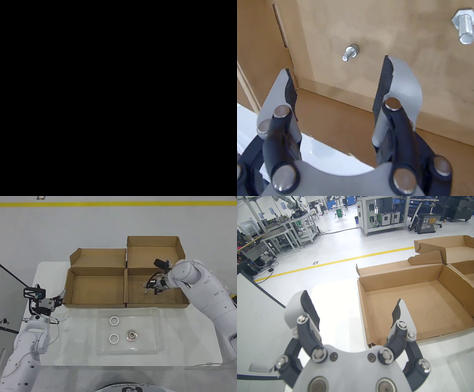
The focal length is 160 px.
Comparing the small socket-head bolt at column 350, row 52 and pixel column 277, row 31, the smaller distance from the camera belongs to the small socket-head bolt at column 350, row 52.
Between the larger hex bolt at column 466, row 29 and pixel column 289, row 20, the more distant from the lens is pixel column 289, row 20.
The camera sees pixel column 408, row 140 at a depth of 3.1 inches.
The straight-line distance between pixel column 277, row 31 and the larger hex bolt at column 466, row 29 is 7.6 inches.
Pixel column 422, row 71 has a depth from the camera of 5.7 inches.
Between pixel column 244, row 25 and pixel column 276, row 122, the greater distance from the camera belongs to pixel column 244, row 25.
